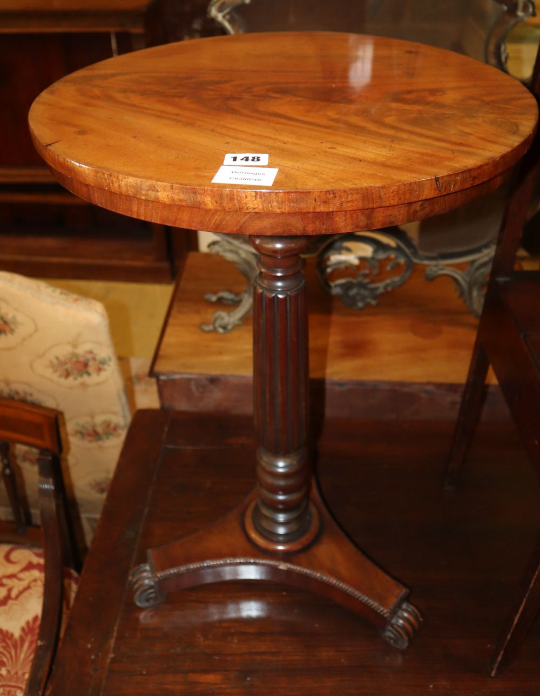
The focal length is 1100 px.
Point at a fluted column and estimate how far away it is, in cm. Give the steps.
Pixel: (279, 395)
Edge pixels: (279, 236), (282, 548)
Apparent size = sqrt((282 - 279)^2 + (548 - 236)^2) = 312 px
Physical size ≈ 37.0 cm
Depth = focal length * physical size / apparent size = 1100 * 37.0 / 312 = 130.4 cm
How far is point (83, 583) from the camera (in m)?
1.446
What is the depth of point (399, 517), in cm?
153.4
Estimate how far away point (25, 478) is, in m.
1.659
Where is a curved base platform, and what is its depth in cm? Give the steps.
Pixel: (288, 568)
Edge pixels: (148, 552), (407, 592)
Apparent size = sqrt((407 - 148)^2 + (592 - 552)^2) = 262 px
Physical size ≈ 33.7 cm
Depth = focal length * physical size / apparent size = 1100 * 33.7 / 262 = 141.5 cm
